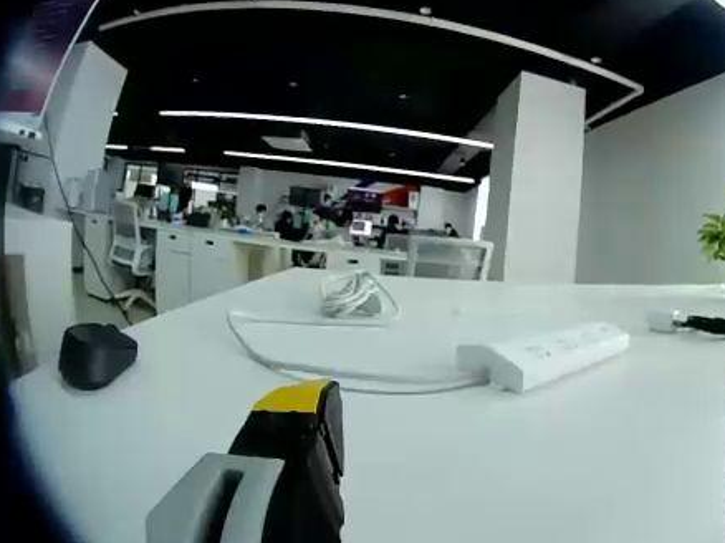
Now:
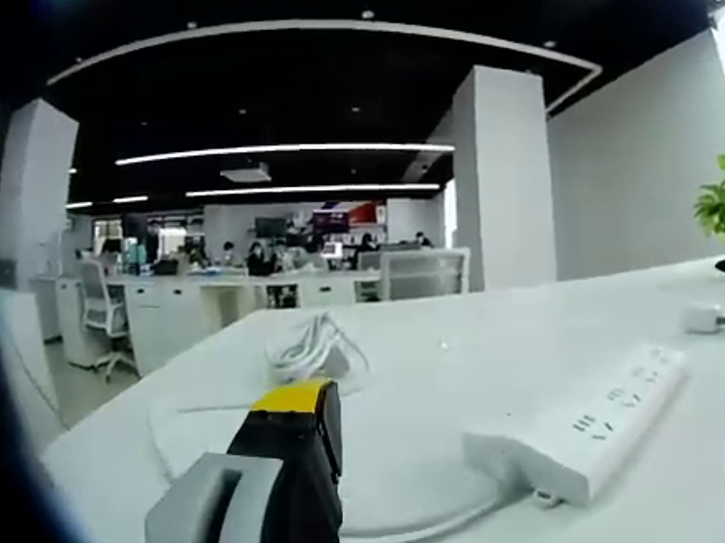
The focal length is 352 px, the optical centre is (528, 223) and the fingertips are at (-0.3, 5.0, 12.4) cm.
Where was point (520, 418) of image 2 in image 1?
[496, 340]
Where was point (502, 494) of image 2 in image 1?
[472, 380]
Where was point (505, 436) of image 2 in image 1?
[483, 345]
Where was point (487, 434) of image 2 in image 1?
[472, 344]
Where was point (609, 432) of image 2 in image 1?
[547, 357]
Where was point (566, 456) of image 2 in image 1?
[515, 359]
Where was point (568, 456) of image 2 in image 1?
[516, 360]
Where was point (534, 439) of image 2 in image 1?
[500, 348]
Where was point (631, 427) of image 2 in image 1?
[567, 361]
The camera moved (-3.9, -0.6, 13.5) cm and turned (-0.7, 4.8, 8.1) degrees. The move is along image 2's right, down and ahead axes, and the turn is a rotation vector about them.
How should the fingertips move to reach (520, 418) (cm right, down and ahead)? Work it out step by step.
Match in image 1: (496, 340)
Lens distortion: too large to triangulate
Depth: about 20.2 cm
Right of the camera: about -0.5 cm
Down from the camera: about 12.5 cm
From the fingertips = (right, down, depth) - fingertips = (-0.5, 12.5, 20.2) - (-0.3, 5.0, 12.4) = (-0.2, 7.5, 7.8) cm
Would the fingertips close on that exact spot? no
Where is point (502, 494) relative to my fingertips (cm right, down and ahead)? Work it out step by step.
Match in image 1: (472, 380)
Lens distortion: too large to triangulate
Depth: about 15.3 cm
Right of the camera: about -1.4 cm
Down from the camera: about 15.1 cm
From the fingertips = (right, down, depth) - fingertips = (-1.4, 15.1, 15.3) - (-0.3, 5.0, 12.4) = (-1.1, 10.1, 2.9) cm
Would the fingertips close on that exact spot? no
